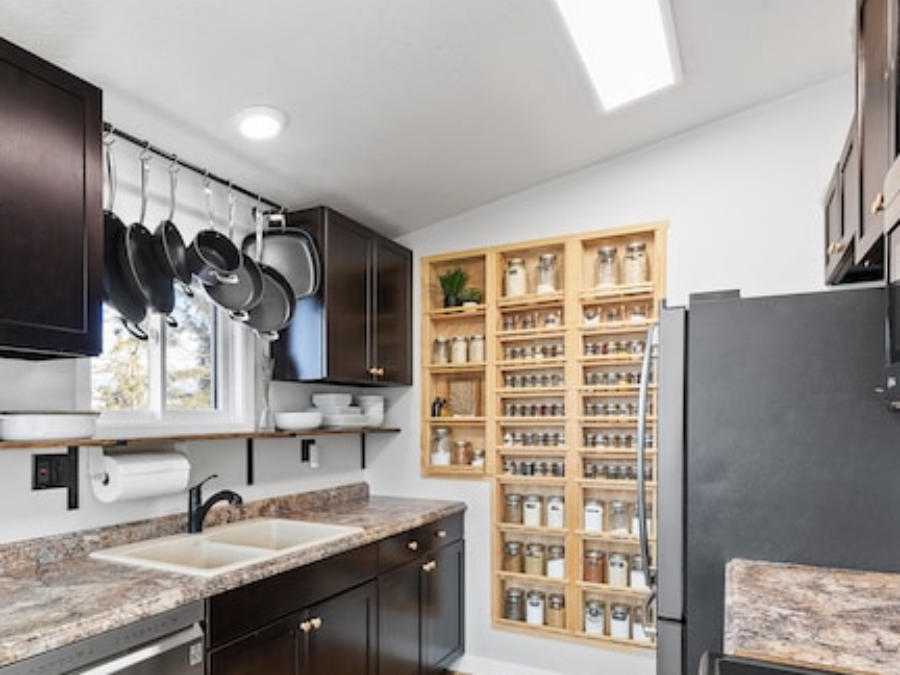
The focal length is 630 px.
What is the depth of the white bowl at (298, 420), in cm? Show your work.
Endpoints: (274, 423), (323, 419)
Actual span: about 21.9 cm
Span in the image = sqrt((323 - 274)^2 + (423 - 419)^2) = 49 px
Distance from the camera = focal length * actual span / span in the image = 630 * 21.9 / 49 = 281.6 cm
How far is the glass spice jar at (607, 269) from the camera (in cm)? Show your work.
Endpoints: (607, 245), (607, 287)
Actual span: about 20.4 cm
Span in the image = 287 - 245 = 42 px
Distance from the camera = focal length * actual span / span in the image = 630 * 20.4 / 42 = 306.0 cm
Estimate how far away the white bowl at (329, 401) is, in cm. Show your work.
Endpoints: (311, 402), (353, 402)
Actual span: about 20.6 cm
Span in the image = 353 - 311 = 42 px
Distance from the camera = focal length * actual span / span in the image = 630 * 20.6 / 42 = 309.0 cm
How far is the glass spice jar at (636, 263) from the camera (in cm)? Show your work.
Endpoints: (635, 241), (635, 285)
Actual span: about 20.9 cm
Span in the image = 285 - 241 = 44 px
Distance from the camera = focal length * actual span / span in the image = 630 * 20.9 / 44 = 299.2 cm
